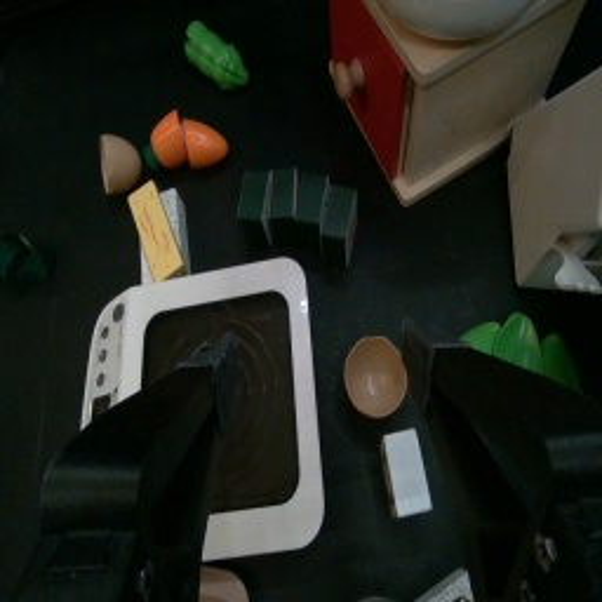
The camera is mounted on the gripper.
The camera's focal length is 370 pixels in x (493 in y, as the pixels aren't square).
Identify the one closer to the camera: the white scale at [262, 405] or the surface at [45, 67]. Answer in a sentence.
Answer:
The nearer to the camera, of the white scale at [262, 405] and the surface at [45, 67], is the white scale at [262, 405].
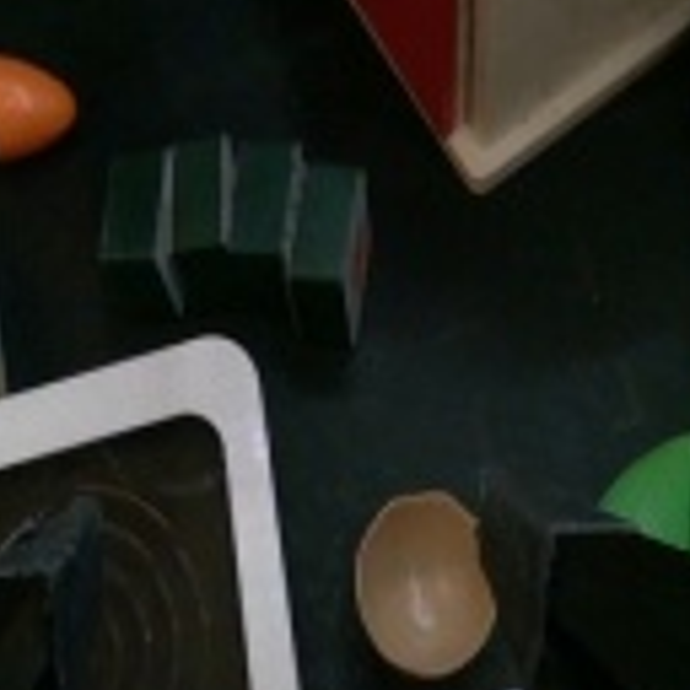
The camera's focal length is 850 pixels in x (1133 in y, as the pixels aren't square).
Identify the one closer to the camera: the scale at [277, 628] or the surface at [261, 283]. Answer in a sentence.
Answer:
The nearer to the camera, of the scale at [277, 628] and the surface at [261, 283], is the scale at [277, 628].
